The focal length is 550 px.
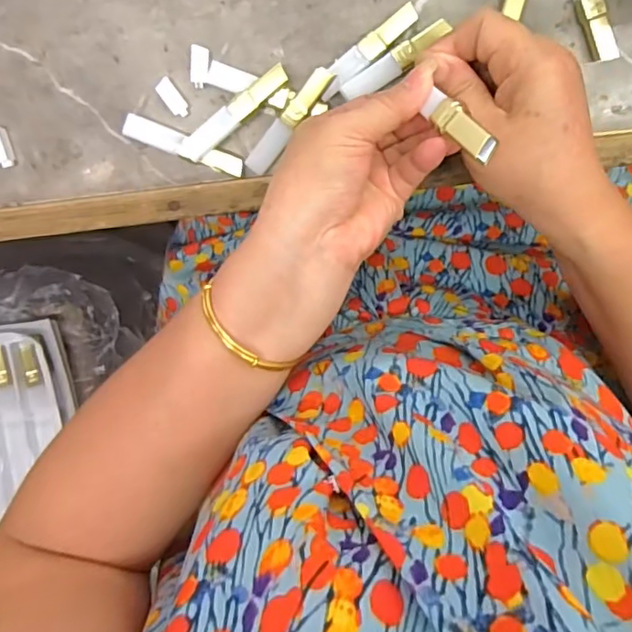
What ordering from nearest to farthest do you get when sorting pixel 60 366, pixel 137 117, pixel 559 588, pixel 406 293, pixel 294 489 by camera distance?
pixel 559 588 → pixel 294 489 → pixel 137 117 → pixel 406 293 → pixel 60 366

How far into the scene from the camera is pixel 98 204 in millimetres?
323

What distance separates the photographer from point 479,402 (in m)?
0.241

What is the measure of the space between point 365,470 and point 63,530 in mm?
149

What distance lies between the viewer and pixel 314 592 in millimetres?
196

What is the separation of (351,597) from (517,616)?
0.050 metres

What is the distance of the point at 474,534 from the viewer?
20.3cm

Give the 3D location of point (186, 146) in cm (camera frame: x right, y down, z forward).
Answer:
(-7.8, -10.5, 32.2)

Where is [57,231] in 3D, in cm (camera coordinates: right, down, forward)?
(-15.4, -5.4, 33.1)

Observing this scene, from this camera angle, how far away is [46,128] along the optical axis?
33.3cm

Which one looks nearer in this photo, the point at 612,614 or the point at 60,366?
the point at 612,614

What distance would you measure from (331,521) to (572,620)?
8.4 centimetres

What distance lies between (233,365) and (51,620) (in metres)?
0.115

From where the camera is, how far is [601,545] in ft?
0.658

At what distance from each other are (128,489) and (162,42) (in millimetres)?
246

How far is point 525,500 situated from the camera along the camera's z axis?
22.2cm

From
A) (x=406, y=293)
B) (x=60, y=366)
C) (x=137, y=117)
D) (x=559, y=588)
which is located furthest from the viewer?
(x=60, y=366)

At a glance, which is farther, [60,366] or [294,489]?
[60,366]

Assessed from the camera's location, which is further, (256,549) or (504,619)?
(256,549)

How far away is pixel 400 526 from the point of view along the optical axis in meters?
0.217

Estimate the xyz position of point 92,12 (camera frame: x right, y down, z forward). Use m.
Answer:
(-0.136, -0.185, 0.308)

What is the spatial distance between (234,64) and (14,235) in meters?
0.168

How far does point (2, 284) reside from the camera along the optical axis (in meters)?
0.572
